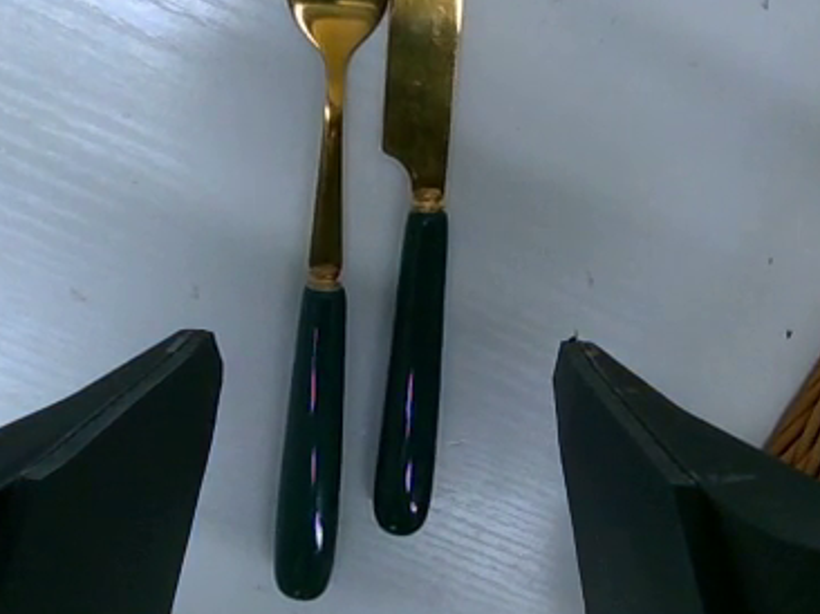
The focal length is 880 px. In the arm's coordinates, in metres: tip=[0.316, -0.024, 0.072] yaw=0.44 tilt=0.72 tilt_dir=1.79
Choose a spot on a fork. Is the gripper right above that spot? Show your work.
Fork: pixel (323, 160)
Going straight down, the gripper lands at: (343, 282)
Gap right in the picture ≈ -0.004 m
Gap up in the picture ≈ 0.029 m
Picture right, in the arm's axes = (cos(yaw), sin(yaw)) = (cos(0.44), sin(0.44)) = (0.905, 0.426)
Picture up, in the arm's axes = (-sin(yaw), cos(yaw)) = (-0.426, 0.905)
Move = gap right × picture right + gap up × picture up = -0.004 × (0.905, 0.426) + 0.029 × (-0.426, 0.905) = (-0.016, 0.025) m
New position = tip + move = (0.316, -0.024) + (-0.016, 0.025) = (0.300, 0.001) m
Distance to move = √((-0.016)² + 0.025²) = 0.030 m
Lined up (within 0.02 m)? 0.030 ≥ 0.02, so no
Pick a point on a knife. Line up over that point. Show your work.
Knife: pixel (420, 137)
Going straight down, the gripper lands at: (343, 282)
Gap right in the picture ≈ 0.018 m
Gap up in the picture ≈ 0.034 m
Picture right, in the arm's axes = (cos(yaw), sin(yaw)) = (cos(0.44), sin(0.44)) = (0.905, 0.426)
Picture up, in the arm's axes = (-sin(yaw), cos(yaw)) = (-0.426, 0.905)
Move = gap right × picture right + gap up × picture up = 0.018 × (0.905, 0.426) + 0.034 × (-0.426, 0.905) = (0.002, 0.038) m
New position = tip + move = (0.316, -0.024) + (0.002, 0.038) = (0.318, 0.014) m
Distance to move = √(0.002² + 0.038²) = 0.038 m
Already lined up (within 0.02 m)? 0.038 ≥ 0.02, so no
